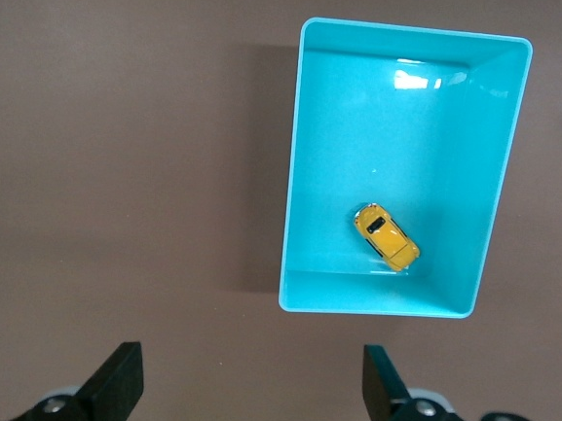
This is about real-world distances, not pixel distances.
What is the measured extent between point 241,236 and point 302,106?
0.638 ft

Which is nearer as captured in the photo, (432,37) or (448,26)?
(432,37)

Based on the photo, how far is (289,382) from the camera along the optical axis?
0.585 metres

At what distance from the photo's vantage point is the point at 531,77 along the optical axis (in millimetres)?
496

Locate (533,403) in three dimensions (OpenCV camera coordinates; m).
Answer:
(0.420, 0.321, 0.617)

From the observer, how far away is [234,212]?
20.42 inches

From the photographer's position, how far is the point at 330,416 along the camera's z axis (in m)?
0.604

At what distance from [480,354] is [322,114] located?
45.2 cm

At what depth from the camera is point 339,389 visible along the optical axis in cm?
59.2

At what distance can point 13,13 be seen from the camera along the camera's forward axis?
1.476 feet

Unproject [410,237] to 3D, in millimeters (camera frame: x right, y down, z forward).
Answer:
(185, 39, 539)

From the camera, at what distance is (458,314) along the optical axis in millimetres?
462

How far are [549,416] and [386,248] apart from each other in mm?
447

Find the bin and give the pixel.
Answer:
(295,176)

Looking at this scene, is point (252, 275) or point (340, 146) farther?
point (252, 275)

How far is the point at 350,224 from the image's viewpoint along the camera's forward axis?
53.1 centimetres

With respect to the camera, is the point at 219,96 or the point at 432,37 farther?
the point at 219,96

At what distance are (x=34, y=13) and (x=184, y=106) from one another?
20.3cm
